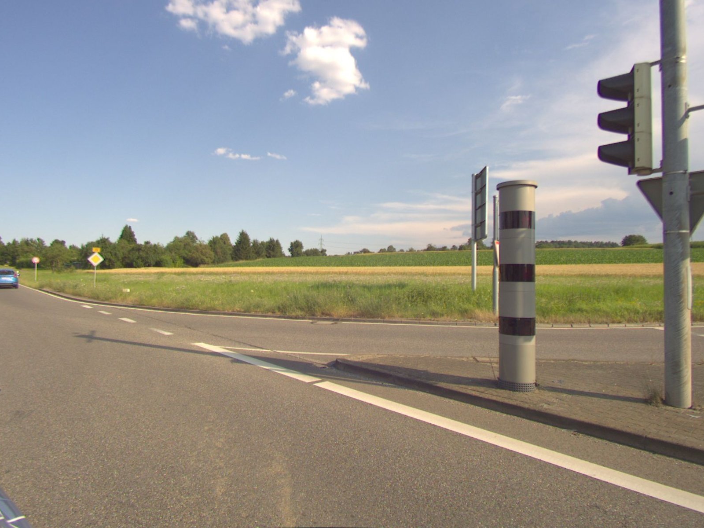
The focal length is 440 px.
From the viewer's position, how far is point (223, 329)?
10911 mm

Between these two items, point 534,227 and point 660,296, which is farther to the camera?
point 660,296

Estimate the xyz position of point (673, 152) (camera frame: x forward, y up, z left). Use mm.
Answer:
(4691, 1107, -3296)

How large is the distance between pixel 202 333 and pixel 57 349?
10.0 feet

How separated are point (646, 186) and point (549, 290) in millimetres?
12464

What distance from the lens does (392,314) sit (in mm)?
13209

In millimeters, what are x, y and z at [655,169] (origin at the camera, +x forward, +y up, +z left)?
(4945, 1001, -3281)

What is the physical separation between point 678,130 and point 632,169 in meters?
0.57

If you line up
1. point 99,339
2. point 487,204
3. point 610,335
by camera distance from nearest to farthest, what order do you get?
point 99,339 < point 610,335 < point 487,204

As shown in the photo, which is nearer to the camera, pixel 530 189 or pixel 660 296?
pixel 530 189

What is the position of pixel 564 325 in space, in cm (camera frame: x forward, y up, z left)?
(1215, -161, -569)

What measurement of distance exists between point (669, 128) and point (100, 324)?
12610 millimetres

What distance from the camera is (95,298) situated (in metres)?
20.6

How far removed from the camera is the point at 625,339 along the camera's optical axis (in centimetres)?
979

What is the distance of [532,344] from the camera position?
9010 mm

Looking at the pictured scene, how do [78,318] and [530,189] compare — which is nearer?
[530,189]

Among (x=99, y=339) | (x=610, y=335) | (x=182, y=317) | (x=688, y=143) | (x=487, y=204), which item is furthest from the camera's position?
(x=487, y=204)

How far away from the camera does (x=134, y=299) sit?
19078 mm

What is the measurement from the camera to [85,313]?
14.6m

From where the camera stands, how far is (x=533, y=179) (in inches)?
202

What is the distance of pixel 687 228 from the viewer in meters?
4.63

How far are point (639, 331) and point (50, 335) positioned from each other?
551 inches

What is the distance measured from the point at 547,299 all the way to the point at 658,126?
11.7m
